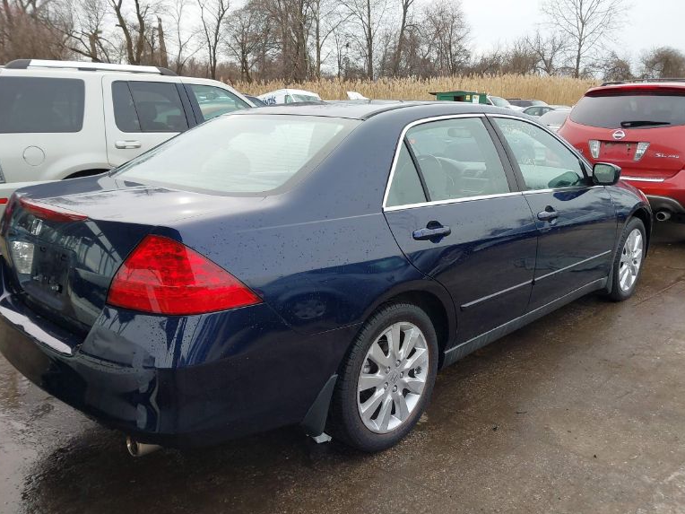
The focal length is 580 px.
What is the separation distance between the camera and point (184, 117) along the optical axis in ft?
20.9

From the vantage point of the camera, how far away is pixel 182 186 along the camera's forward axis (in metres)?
2.57

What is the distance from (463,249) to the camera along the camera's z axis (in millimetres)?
2801

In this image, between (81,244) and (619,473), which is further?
(619,473)

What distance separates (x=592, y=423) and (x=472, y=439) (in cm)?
64

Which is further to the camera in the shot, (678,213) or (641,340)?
(678,213)

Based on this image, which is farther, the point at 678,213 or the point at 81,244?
the point at 678,213

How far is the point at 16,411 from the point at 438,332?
7.19ft

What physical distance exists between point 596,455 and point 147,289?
82.4 inches

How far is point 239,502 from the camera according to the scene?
2342mm

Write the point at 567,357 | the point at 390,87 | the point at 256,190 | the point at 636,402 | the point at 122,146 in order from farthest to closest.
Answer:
1. the point at 390,87
2. the point at 122,146
3. the point at 567,357
4. the point at 636,402
5. the point at 256,190

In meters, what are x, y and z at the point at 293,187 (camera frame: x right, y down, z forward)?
(-0.20, -0.28, 2.34)

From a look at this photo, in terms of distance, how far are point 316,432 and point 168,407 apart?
0.69m

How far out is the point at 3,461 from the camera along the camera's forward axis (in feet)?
8.56

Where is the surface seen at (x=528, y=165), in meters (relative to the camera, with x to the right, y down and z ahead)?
(1.12, -0.55, 3.50)

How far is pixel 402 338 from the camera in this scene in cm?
268

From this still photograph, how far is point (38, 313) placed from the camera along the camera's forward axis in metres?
2.36

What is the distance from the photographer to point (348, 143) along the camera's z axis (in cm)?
257

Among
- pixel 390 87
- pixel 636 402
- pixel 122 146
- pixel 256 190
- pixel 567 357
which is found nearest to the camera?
pixel 256 190

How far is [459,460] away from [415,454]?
0.20 m

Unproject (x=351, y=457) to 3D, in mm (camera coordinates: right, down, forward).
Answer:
(43, 906, 2649)

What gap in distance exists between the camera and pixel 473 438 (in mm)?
2793

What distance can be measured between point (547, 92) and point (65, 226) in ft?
101
